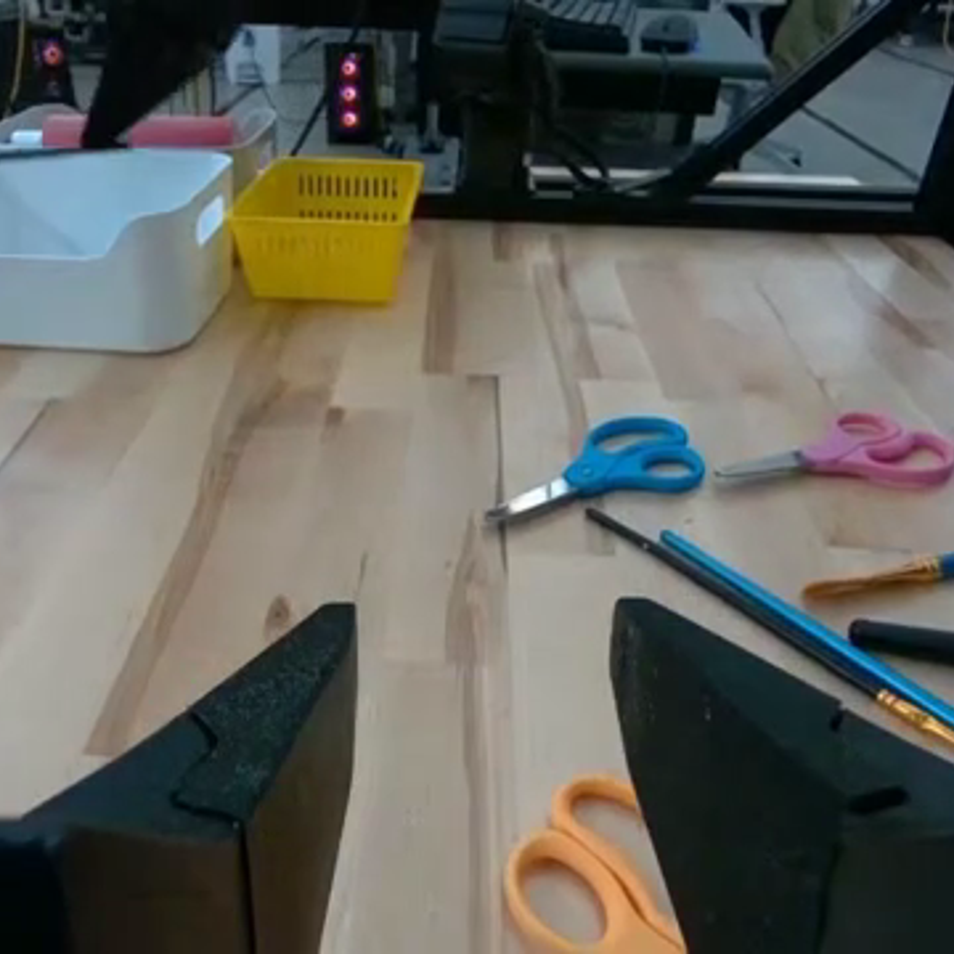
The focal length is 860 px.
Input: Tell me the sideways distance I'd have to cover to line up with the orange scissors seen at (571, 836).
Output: Right: 3.4 cm.
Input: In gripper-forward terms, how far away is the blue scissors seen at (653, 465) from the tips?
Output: 28.4 cm.
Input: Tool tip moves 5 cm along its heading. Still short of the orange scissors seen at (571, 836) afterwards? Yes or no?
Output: Yes.
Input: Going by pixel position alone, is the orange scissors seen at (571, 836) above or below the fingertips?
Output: Below.
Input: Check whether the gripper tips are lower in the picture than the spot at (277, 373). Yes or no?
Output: Yes.
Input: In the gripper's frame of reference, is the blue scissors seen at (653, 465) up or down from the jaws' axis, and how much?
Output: Down: 7.2 cm.
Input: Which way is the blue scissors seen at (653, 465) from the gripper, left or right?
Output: Right.
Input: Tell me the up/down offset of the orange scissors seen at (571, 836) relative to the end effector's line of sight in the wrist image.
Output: Down: 11.6 cm.
